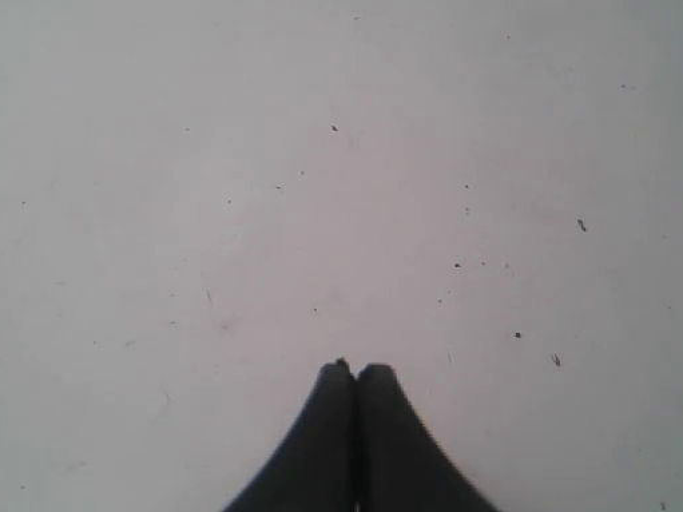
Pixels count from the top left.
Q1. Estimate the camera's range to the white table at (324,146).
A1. about 0.347 m

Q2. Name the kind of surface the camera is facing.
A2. A plain, pale grey-white flat surface

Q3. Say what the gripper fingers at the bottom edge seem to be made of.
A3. They seem to be made of dark plastic or rubber.

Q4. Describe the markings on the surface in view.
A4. It has scattered small dark specks and a few faint scuffs.

